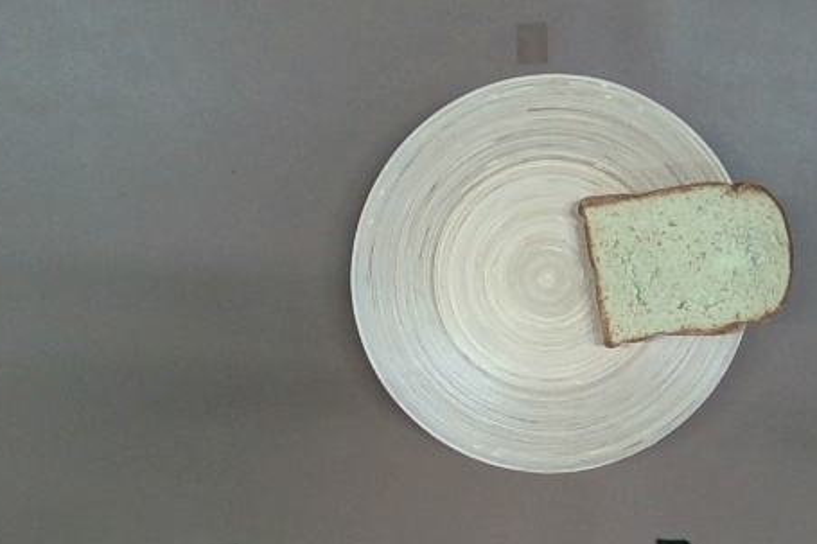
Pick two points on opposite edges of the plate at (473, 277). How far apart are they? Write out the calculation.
Actual size ≈ 29.9 cm
Edge pixels: (527, 78), (559, 472)
Size in pixels = √((559 - 527)² + (472 - 78)²) = 395 px
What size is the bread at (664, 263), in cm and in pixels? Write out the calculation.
Actual size ≈ 13.7 cm
Edge pixels: (595, 272), (790, 248)
Size in pixels = √((790 - 595)² + (272 - 248)²) = 196 px
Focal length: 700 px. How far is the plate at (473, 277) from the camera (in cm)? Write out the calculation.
Depth = focal length × actual size / size in pixels = 700 × 29.9 / 395 = 53.0 cm
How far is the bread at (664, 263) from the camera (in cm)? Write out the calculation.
Depth = focal length × actual size / size in pixels = 700 × 13.7 / 196 = 48.9 cm
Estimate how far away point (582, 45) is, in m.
0.53
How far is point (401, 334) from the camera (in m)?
0.54
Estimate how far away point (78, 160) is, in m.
0.54
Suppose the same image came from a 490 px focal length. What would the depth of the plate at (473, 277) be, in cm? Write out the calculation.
Depth = focal length × actual size / size in pixels = 490 × 29.9 / 395 = 37.1 cm
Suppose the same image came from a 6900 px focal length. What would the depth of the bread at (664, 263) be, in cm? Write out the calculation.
Depth = focal length × actual size / size in pixels = 6900 × 13.7 / 196 = 482.3 cm
